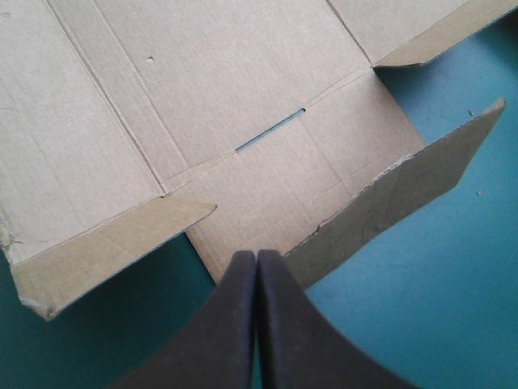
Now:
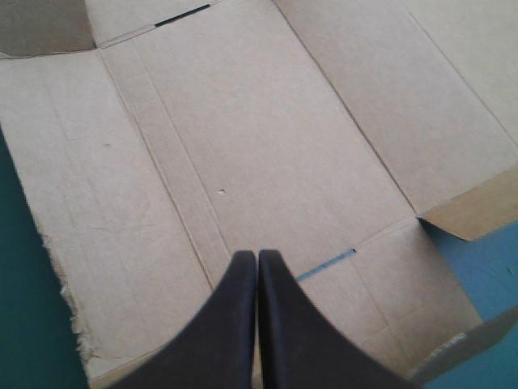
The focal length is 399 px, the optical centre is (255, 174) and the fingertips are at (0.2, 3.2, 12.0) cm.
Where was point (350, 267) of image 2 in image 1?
[300, 127]
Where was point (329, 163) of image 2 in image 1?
[272, 15]
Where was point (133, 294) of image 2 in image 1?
[56, 176]
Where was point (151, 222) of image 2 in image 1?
[69, 98]
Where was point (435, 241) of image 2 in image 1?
[392, 91]
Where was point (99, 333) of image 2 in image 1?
[19, 218]
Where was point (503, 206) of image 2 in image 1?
[463, 28]
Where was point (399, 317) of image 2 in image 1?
[353, 172]
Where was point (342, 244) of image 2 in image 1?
[291, 104]
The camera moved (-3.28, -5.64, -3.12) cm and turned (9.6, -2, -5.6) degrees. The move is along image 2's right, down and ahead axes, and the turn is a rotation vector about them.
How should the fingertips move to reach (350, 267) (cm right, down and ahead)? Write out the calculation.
Match in image 1: (300, 127)
Lens distortion: small
Without the rotation = (300, 127) rotated by (-9.6, 2, 5.6) degrees = (315, 199)
Shift in y = 199 − 267 = -68 px
Pixels from centre = 199 − 174 = 25 px
Depth = (focal length × move down − pixels from centre × move ahead) ÷ shift = (399 × (-5.64) − 25 × (-3.12)) ÷ (-68) = (-2250.36 − (-78)) ÷ (-68) = -2172.36 ÷ (-68) = 31.9 cm
Right of the camera = (x − centre x) × depth ÷ focal length = (350 − 255) × 31.9 ÷ 399 = 7.6 cm
Down from the camera = (y − centre y) × depth ÷ focal length = (267 − 174) × 31.9 ÷ 399 = 7.4 cm
From the fingertips = (right, down, depth) − fingertips = (7.6, 7.4, 31.9) − (0.2, 3.2, 12.0) = (7.4, 4.2, 19.9) cm
Between the fingers? no
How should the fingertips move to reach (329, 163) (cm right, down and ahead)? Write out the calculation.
Match in image 1: (272, 15)
Lens distortion: small
Without the rotation = (272, 15) rotated by (-9.6, 2, 5.6) degrees = (296, 91)
Shift in y = 91 − 163 = -72 px
Pixels from centre = 91 − 174 = -83 px
Depth = (focal length × move down − pixels from centre × move ahead) ÷ shift = (399 × (-5.64) − (-83) × (-3.12)) ÷ (-72) = (-2250.36 − 258.96) ÷ (-72) = -2509.32 ÷ (-72) = 34.9 cm
Right of the camera = (x − centre x) × depth ÷ focal length = (329 − 255) × 34.9 ÷ 399 = 6.5 cm
Down from the camera = (y − centre y) × depth ÷ focal length = (163 − 174) × 34.9 ÷ 399 = -1.0 cm
From the fingertips = (right, down, depth) − fingertips = (6.5, -1.0, 34.9) − (0.2, 3.2, 12.0) = (6.3, -4.2, 22.9) cm
Between the fingers? no
